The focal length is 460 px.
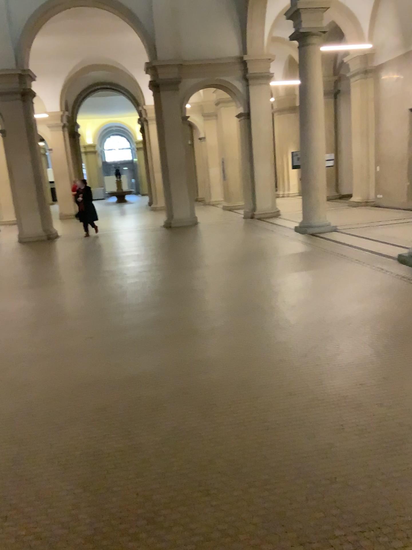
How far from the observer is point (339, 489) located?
7.20ft

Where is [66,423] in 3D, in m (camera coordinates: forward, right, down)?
(3.03, -0.92, 1.02)

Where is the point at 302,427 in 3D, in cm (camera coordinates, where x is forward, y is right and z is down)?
(274, 58, 95)

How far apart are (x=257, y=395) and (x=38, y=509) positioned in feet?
5.06

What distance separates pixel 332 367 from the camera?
3.53m

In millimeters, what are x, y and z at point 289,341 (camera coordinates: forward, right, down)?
(4113, 760, 652)

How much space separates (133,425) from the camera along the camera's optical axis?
292 centimetres

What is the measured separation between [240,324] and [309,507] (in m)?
2.59

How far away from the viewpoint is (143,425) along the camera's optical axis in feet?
9.56

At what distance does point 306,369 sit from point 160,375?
3.74 ft

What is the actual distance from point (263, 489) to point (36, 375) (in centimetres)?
232

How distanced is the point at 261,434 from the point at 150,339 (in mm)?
1933

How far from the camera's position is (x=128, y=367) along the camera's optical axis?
383 centimetres

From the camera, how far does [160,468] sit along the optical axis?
2.47 meters

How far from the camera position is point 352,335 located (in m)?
4.13

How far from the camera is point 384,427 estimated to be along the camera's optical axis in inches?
106

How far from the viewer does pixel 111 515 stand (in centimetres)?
215
